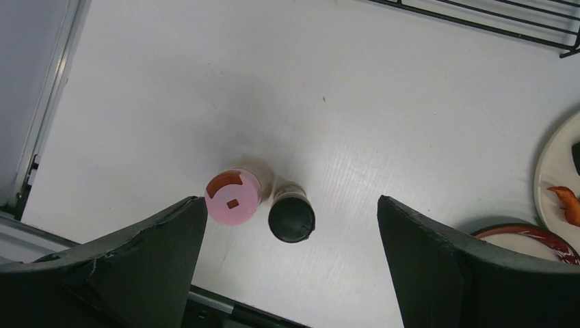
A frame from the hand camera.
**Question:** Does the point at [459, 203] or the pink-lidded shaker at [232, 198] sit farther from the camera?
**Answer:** point at [459, 203]

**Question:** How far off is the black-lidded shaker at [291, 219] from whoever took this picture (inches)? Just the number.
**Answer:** 10.1

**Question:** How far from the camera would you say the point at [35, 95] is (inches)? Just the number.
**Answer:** 13.8

